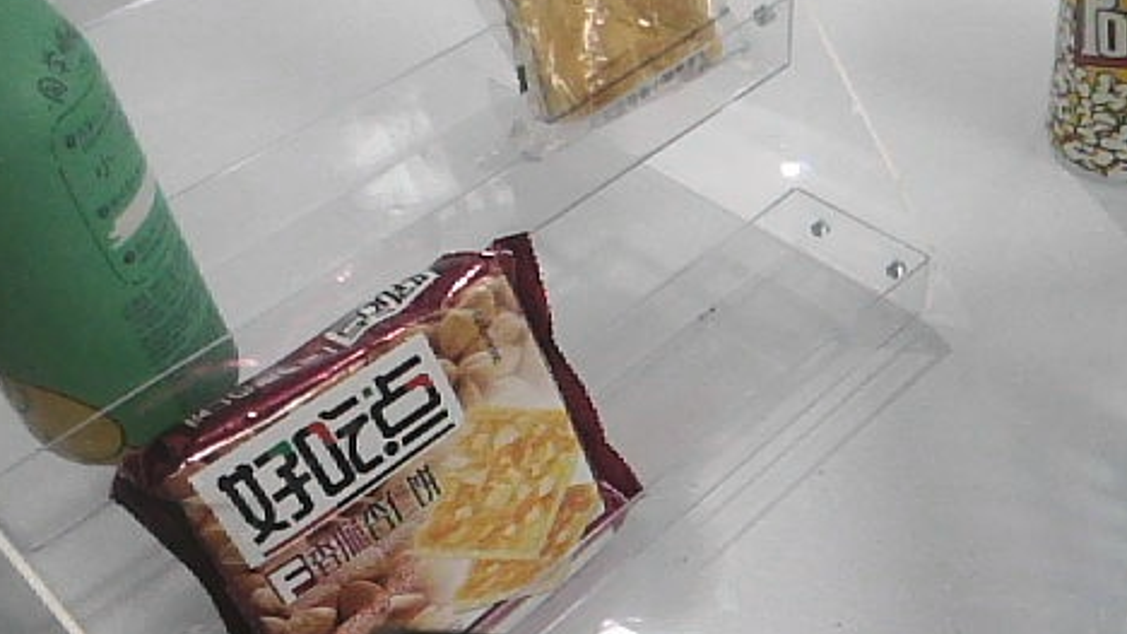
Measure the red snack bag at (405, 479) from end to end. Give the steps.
Physical size ≈ 13.7 cm
Edges: (216, 601), (572, 372)
Apparent size = √((572 − 216)² + (601 − 372)²) = 423 px
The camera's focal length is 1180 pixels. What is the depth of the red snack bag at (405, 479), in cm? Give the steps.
Depth = focal length × physical size / apparent size = 1180 × 13.7 / 423 = 38.2 cm
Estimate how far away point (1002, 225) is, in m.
0.57
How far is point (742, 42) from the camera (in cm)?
47.8
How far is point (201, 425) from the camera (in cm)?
33.9
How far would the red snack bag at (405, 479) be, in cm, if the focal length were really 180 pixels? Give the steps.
Depth = focal length × physical size / apparent size = 180 × 13.7 / 423 = 5.8 cm
